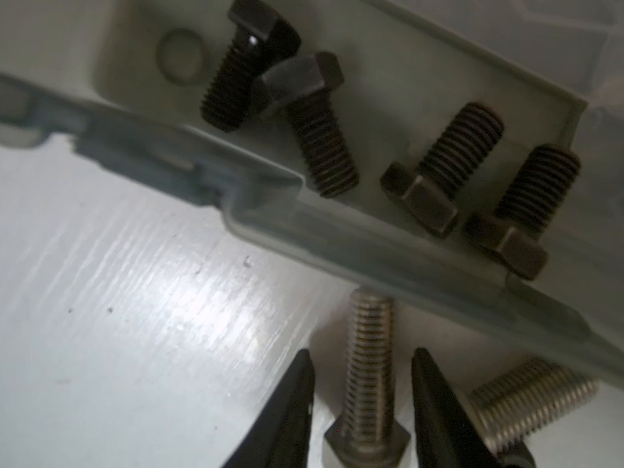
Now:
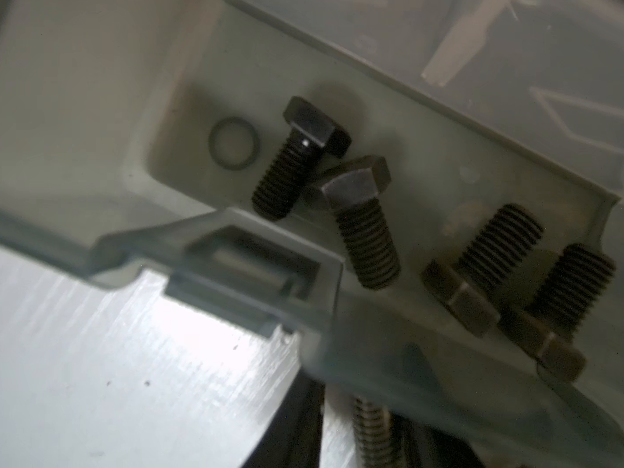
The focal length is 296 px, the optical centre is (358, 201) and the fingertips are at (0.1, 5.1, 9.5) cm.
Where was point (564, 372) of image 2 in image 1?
[525, 267]
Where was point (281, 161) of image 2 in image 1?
[229, 63]
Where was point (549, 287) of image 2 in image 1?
[514, 189]
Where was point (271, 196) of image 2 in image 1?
[221, 102]
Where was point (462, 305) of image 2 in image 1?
[416, 198]
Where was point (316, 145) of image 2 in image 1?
[261, 40]
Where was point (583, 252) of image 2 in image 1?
[549, 151]
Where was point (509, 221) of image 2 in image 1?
[471, 118]
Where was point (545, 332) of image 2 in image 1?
[505, 227]
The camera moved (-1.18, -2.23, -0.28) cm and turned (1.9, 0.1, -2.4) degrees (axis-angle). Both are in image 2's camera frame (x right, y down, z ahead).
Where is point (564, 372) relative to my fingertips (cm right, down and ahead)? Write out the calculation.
Same point in image 1: (525, 267)
Lens distortion: small, but non-square pixels can throw off triangulation
Depth ≈ 7.9 cm
Right of the camera ≈ 5.5 cm
Down from the camera ≈ 4.3 cm
From the fingertips = (right, down, depth) - fingertips = (5.5, 4.3, 7.9) - (0.1, 5.1, 9.5) = (5.4, -0.8, -1.6) cm
Between the fingers? no
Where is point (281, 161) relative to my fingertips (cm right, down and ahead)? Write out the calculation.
Same point in image 1: (229, 63)
Lens distortion: small
Corrected for the turn = (229, 63) rotated by (-1.9, -0.1, 2.4) degrees = (236, 69)
Shift in y = 69 - 161 = -92 px
Pixels from centre = 69 - 201 = -132 px
Depth = (focal length · move down - pixels from centre · move ahead) / shift = (296 · (-2.23) - (-132) · (-0.28)) / (-92) = (-660.08 - 36.96) / (-92) = -697.04 / (-92) = 7.6 cm
Right of the camera = (x - centre x) · depth / focal length = (281 - 358) · 7.6 / 296 = -2.0 cm
Down from the camera = (y - centre y) · depth / focal length = (161 - 201) · 7.6 / 296 = -1.0 cm
From the fingertips = (right, down, depth) - fingertips = (-2.0, -1.0, 7.6) - (0.1, 5.1, 9.5) = (-2.1, -6.1, -1.9) cm
Between the fingers? no
